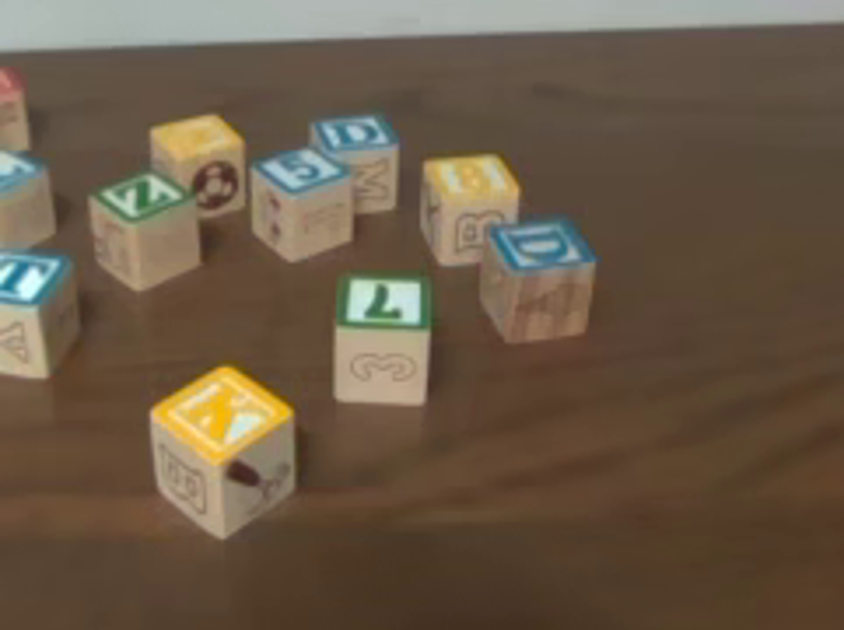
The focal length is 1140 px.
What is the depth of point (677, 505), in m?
0.328
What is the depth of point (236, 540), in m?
0.319
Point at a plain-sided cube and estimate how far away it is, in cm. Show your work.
Position in the image: (218, 425)
Opposite edges: (162, 492), (290, 406)
Apparent span = √((290 − 162)² + (492 − 406)²) = 154 px
Physical span ≈ 4.6 cm
Depth = focal length × physical span / apparent span = 1140 × 4.6 / 154 = 34.1 cm
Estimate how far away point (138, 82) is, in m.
0.579
